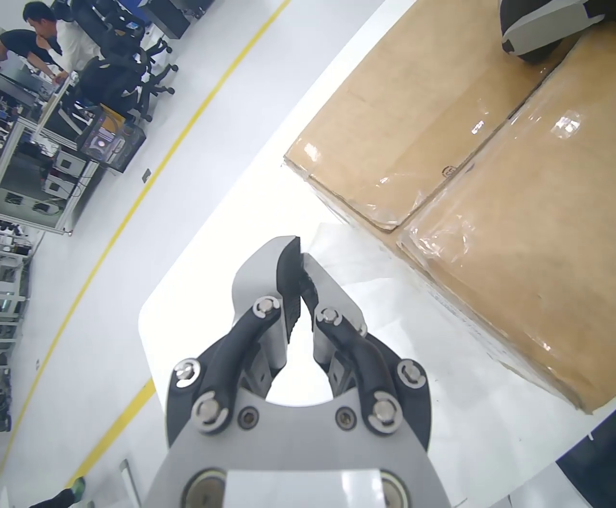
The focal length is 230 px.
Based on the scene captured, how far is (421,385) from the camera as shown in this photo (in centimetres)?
6.9

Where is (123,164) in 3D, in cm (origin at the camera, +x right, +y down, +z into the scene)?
(-179.0, -92.7, 224.7)

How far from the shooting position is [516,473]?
0.19 m

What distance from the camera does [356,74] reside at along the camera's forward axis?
18.2 cm

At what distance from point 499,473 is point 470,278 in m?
0.25

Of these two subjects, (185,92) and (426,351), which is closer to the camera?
(426,351)

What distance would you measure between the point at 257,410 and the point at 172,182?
2065mm

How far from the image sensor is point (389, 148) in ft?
0.52

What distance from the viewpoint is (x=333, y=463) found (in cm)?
5.0

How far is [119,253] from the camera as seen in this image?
190.7cm

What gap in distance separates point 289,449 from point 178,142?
2301mm

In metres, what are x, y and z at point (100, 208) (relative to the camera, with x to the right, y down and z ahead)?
(-2.112, -0.502, 2.336)

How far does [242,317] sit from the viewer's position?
0.09m

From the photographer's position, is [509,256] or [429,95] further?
[429,95]

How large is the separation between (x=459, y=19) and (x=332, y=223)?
243mm

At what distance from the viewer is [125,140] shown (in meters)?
2.16

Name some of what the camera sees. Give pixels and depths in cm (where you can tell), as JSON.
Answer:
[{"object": "box", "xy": [433, 120], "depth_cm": 14.9}, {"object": "tape", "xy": [356, 269]}]

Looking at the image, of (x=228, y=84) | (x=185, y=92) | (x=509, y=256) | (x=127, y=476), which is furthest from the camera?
(x=185, y=92)
